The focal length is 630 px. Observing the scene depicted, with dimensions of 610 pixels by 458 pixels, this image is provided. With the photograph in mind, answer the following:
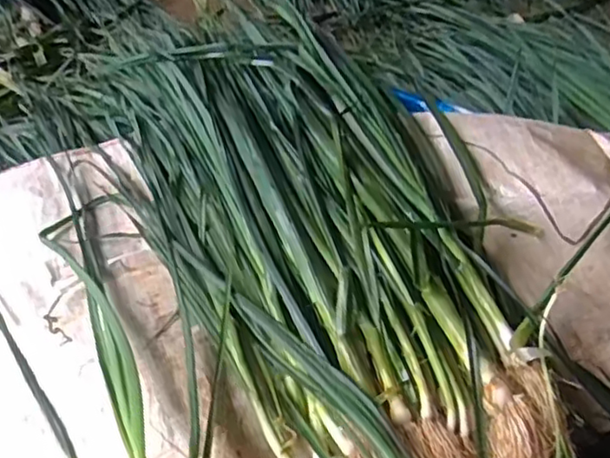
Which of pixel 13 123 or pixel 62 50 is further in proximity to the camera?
pixel 62 50

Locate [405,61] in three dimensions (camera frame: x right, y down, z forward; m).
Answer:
(0.183, -0.296, 1.175)

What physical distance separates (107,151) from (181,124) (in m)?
0.124

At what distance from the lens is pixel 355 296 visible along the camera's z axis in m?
0.547

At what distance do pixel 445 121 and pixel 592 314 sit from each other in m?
0.274

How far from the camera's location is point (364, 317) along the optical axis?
53.7 cm

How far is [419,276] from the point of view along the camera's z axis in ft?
1.775

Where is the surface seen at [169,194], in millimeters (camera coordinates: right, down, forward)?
(-143, -34, 698)

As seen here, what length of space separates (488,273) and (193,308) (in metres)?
0.274

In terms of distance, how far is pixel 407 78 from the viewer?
1.080 metres

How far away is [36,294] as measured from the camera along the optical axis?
25.34 inches

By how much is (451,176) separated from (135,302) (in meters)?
0.359

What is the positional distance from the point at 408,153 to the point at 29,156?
506 mm

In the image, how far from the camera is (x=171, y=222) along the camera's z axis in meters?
0.675

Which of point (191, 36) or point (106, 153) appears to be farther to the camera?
point (191, 36)

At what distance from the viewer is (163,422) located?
0.521 m

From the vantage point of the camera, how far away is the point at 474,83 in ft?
3.457

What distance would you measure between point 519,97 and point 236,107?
19.93 inches

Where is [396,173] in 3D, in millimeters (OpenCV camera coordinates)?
(90, -53, 627)

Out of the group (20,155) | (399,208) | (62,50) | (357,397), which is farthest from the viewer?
(62,50)

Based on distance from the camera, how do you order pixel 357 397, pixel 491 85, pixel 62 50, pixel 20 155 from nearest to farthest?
pixel 357 397 < pixel 20 155 < pixel 491 85 < pixel 62 50

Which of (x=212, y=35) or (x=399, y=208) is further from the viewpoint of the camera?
(x=212, y=35)

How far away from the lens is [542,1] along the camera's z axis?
1469 mm
